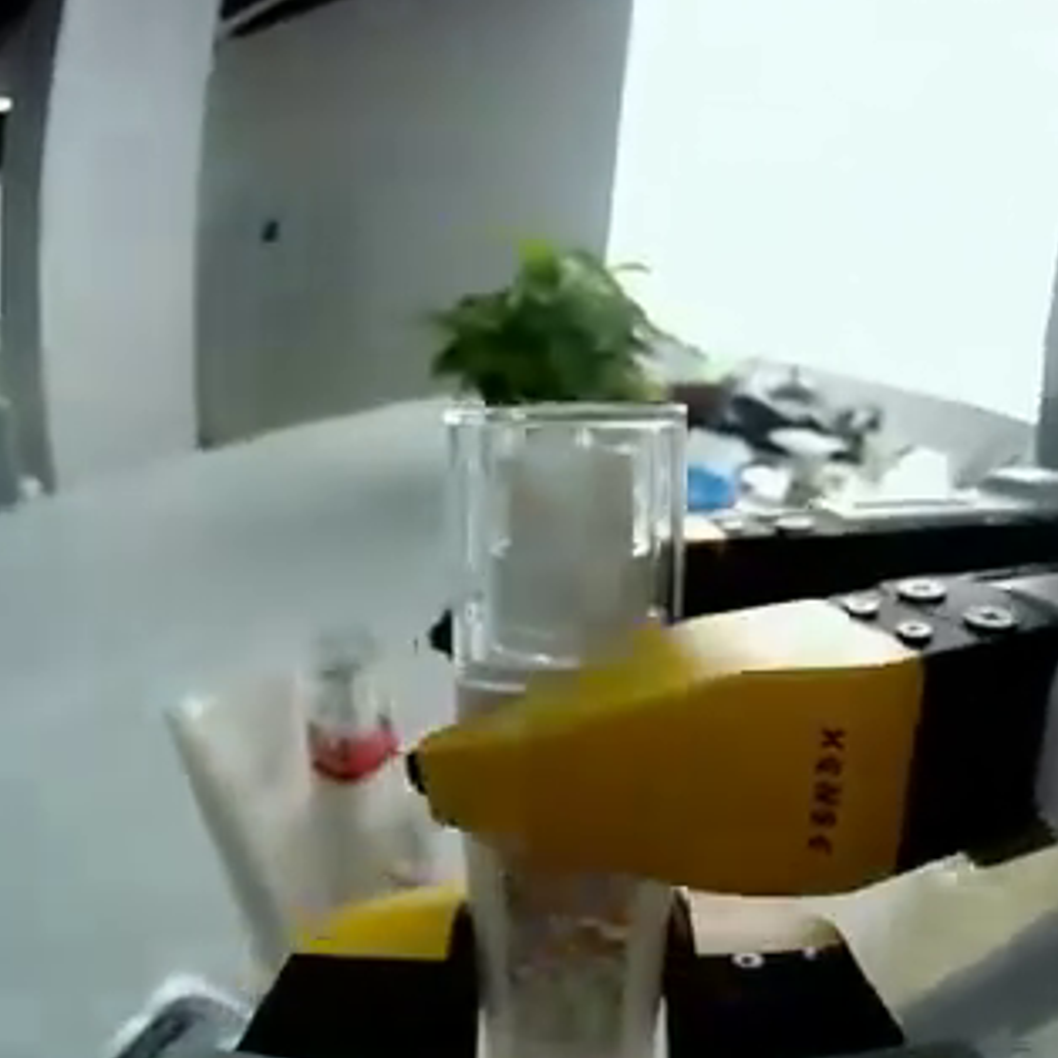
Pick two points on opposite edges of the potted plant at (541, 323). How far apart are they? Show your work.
Actual span ~ 30.5 cm
Edges: (438, 326), (647, 320)
Span in pixels = sqrt((647 - 438)**2 + (326 - 320)**2) = 209 px
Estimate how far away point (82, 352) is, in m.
2.158
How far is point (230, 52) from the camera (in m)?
2.539
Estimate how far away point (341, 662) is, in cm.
27.8
